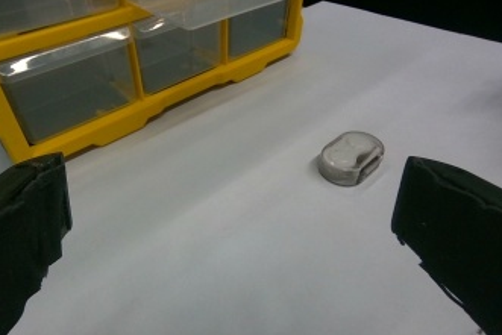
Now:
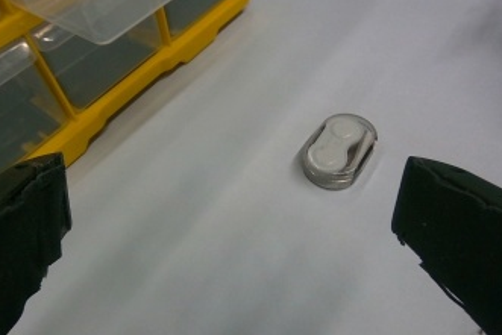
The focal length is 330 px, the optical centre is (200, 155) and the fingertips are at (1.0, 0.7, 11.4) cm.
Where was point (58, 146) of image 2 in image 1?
[123, 116]
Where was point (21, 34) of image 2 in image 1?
[127, 22]
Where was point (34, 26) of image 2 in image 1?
[137, 19]
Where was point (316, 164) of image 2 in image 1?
[329, 161]
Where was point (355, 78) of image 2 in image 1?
[376, 113]
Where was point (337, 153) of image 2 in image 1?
[348, 156]
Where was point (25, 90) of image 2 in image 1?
[106, 74]
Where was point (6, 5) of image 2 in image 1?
[124, 0]
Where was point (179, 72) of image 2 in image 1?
[229, 88]
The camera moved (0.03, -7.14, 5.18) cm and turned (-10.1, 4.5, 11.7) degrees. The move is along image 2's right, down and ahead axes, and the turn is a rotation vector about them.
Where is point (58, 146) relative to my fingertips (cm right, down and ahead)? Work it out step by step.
Same point in image 1: (123, 116)
Lens distortion: small
Without the rotation = (123, 116) rotated by (10.1, -4.5, -11.7) degrees = (79, 74)
Shift in y = 74 − 146 = -72 px
Pixels from centre = 74 − 155 = -81 px
Depth = (focal length × move down − pixels from centre × move ahead) ÷ shift = (330 × (-7.14) − (-81) × 5.18) ÷ (-72) = (-2356.2 − (-419.58)) ÷ (-72) = -1936.62 ÷ (-72) = 26.9 cm
Right of the camera = (x − centre x) × depth ÷ focal length = (58 − 200) × 26.9 ÷ 330 = -11.6 cm
Down from the camera = (y − centre y) × depth ÷ focal length = (146 − 155) × 26.9 ÷ 330 = -0.7 cm
Offset = (right, down, depth) − fingertips = (-11.6, -0.7, 26.9) − (1.0, 0.7, 11.4) = (-12.6, -1.4, 15.5) cm
Would the fingertips close on that exact spot? no
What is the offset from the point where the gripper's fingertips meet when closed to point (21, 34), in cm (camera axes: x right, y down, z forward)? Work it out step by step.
Same point in image 1: (127, 22)
Lens distortion: small
Without the rotation = (127, 22) rotated by (10.1, -4.5, -11.7) degrees = (56, -32)
Shift in y = -32 − 34 = -66 px
Pixels from centre = -32 − 155 = -187 px
Depth = (focal length × move down − pixels from centre × move ahead) ÷ shift = (330 × (-7.14) − (-187) × 5.18) ÷ (-66) = (-2356.2 − (-968.66)) ÷ (-66) = -1387.54 ÷ (-66) = 21.0 cm
Right of the camera = (x − centre x) × depth ÷ focal length = (21 − 200) × 21.0 ÷ 330 = -11.4 cm
Down from the camera = (y − centre y) × depth ÷ focal length = (34 − 155) × 21.0 ÷ 330 = -7.7 cm
Offset = (right, down, depth) − fingertips = (-11.4, -7.7, 21.0) − (1.0, 0.7, 11.4) = (-12.4, -8.4, 9.6) cm
Would the fingertips close on that exact spot? no
